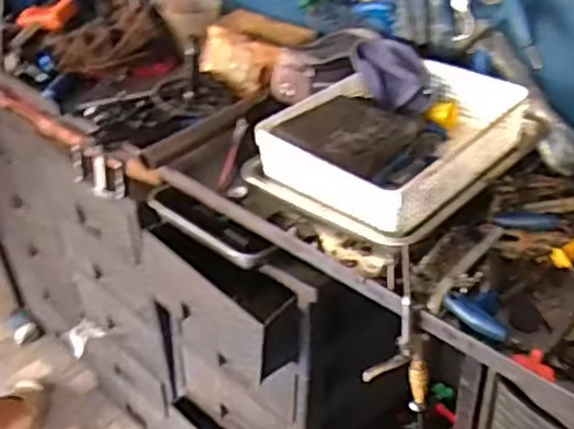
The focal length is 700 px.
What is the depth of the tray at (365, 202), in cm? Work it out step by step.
Endpoints: (289, 205), (525, 87)
True size ≈ 37.1 cm
Size in the image = sqrt((525 - 289)^2 + (205 - 87)^2) = 264 px
Depth = focal length * true size / size in the image = 700 * 37.1 / 264 = 98.4 cm
